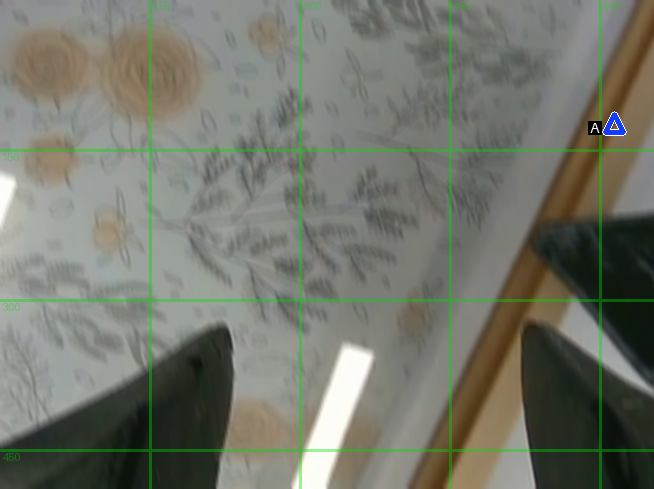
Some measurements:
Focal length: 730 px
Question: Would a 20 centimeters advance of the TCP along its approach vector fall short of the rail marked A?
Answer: No

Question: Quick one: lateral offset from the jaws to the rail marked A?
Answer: Right 9.2 centimeters

